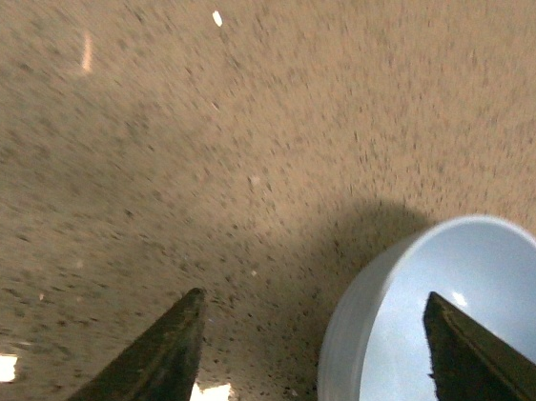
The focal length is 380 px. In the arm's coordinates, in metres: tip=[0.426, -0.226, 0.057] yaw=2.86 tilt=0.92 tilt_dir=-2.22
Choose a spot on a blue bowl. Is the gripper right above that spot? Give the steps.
Blue bowl: at (506, 293)
Going straight down, the gripper lands at: (232, 320)
Offset right in the image ≈ 0.129 m
Offset up in the image ≈ 0.018 m
Image right, in the arm's axes = (cos(yaw), sin(yaw)) = (cos(2.86), sin(2.86)) = (-0.961, 0.278)
Image up, in the arm's axes = (-sin(yaw), cos(yaw)) = (-0.278, -0.961)
Move = offset right × image right + offset up × image up = 0.129 × (-0.961, 0.278) + 0.018 × (-0.278, -0.961) = (-0.129, 0.019) m
Goal = tip + move = (0.426, -0.226) + (-0.129, 0.019) = (0.297, -0.207) m
Length of the move = √((-0.129)² + 0.019²) = 0.130 m
Lined up (within 0.02 m)? 0.130 ≥ 0.02, so no
